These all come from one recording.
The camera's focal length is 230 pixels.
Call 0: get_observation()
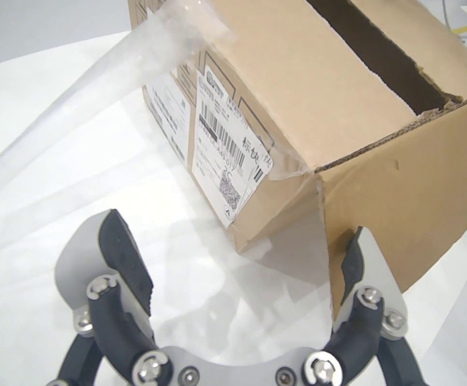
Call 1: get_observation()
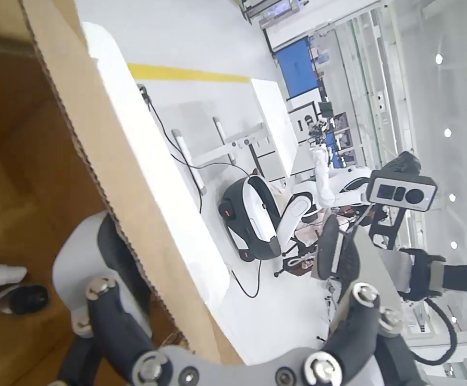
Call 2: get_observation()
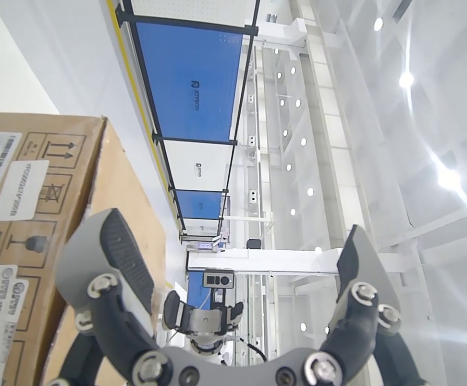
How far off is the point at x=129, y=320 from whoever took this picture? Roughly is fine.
Approx. 71 millimetres.
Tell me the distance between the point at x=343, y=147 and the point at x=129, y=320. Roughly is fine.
Approx. 7855 millimetres.
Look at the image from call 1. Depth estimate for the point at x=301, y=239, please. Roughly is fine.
Approx. 2330 millimetres.
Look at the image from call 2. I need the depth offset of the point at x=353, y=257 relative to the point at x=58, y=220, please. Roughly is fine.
Approx. -67 millimetres.
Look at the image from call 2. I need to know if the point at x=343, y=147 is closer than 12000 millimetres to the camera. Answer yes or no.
Yes.
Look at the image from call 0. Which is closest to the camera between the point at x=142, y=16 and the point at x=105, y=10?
The point at x=142, y=16.
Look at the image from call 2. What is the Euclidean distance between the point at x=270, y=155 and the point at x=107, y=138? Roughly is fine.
Approx. 9737 millimetres.
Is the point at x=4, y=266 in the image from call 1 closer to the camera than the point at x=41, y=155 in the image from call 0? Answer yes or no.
Yes.
